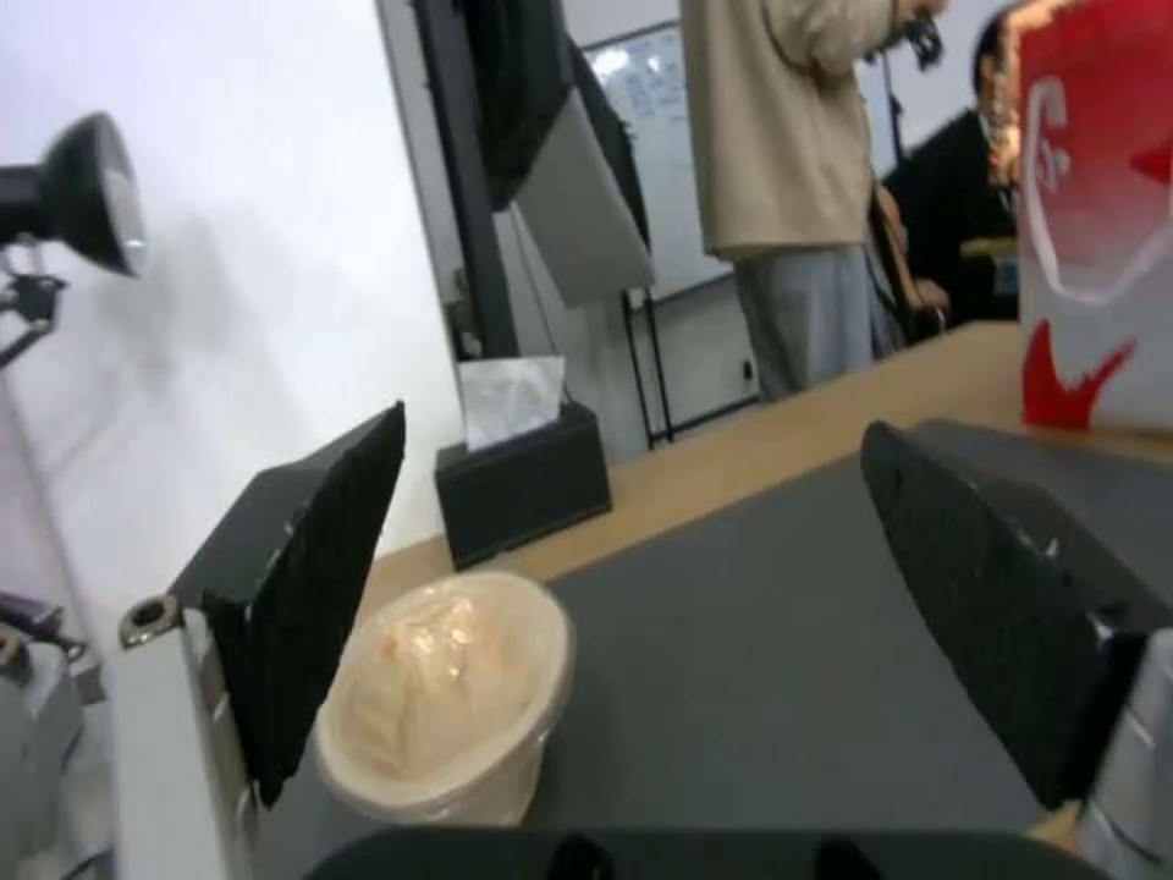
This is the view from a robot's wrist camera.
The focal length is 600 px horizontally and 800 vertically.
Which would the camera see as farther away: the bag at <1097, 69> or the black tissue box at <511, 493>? black tissue box
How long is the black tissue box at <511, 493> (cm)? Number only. 19.4
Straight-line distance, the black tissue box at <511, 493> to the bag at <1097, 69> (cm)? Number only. 58.8
